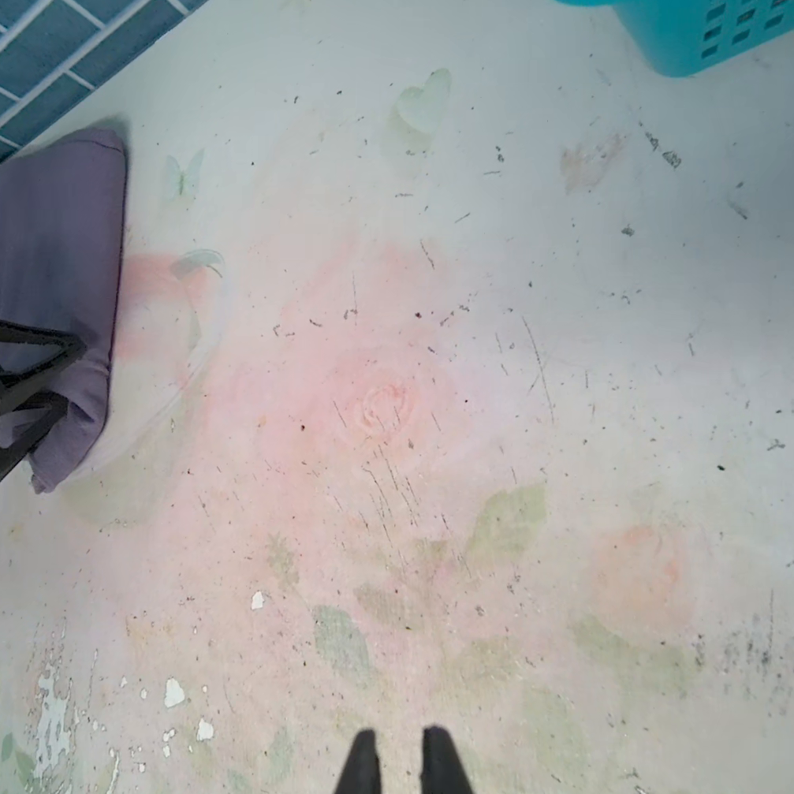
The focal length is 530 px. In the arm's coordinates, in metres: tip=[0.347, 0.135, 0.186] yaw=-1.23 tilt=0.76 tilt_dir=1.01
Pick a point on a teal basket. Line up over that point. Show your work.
Teal basket: at (698, 7)
Spot straight below the gripper: (577, 602)
Offset right in the image ≈ 0.058 m
Offset up in the image ≈ 0.199 m
Image right, in the arm's axes = (cos(yaw), sin(yaw)) = (cos(-1.23), sin(-1.23)) = (0.334, -0.942)
Image up, in the arm's axes = (-sin(yaw), cos(yaw)) = (0.942, 0.334)
Move = offset right · image right + offset up · image up = 0.058 · (0.334, -0.942) + 0.199 · (0.942, 0.334) = (0.207, 0.012) m
Target = tip + move = (0.347, 0.135) + (0.207, 0.012) = (0.554, 0.147) m
Length of the move = √(0.207² + 0.012²) = 0.207 m
Lined up to begin with (within 0.02 m)? 0.207 ≥ 0.02, so no
